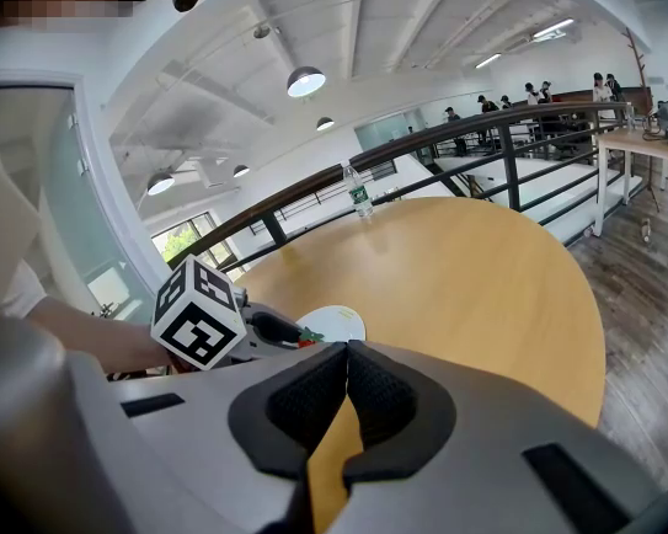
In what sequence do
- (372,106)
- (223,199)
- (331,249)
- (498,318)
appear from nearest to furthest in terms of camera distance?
(498,318)
(331,249)
(372,106)
(223,199)

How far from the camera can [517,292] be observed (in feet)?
0.61

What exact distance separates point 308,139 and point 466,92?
19.810 feet

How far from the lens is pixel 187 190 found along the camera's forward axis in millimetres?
4284

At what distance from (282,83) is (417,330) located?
586.5cm

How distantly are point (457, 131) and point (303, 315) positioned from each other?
1013mm

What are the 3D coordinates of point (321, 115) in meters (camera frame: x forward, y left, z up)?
(4.828, 0.488, 4.809)

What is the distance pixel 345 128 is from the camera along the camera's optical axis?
5058mm

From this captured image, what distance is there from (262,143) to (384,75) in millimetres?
4660

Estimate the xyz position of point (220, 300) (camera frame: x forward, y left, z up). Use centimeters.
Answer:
(17.0, 11.1, -3.5)

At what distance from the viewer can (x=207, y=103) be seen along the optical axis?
280.8 centimetres

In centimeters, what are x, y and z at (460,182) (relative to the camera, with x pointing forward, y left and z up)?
(458.8, -387.4, 254.1)

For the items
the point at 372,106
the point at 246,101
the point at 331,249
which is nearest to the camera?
the point at 331,249

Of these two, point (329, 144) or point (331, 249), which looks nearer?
point (331, 249)

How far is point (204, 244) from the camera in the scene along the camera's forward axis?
99.6 cm

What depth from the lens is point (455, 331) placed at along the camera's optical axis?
0.20 metres

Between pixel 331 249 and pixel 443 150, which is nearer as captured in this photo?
pixel 331 249

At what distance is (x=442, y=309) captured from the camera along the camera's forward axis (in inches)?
9.29

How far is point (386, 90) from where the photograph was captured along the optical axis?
4.37 metres

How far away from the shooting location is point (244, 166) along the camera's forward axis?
533.1cm

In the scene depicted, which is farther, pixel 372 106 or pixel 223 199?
pixel 223 199

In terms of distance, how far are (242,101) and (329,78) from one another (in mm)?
2673

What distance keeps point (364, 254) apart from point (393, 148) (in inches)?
23.08
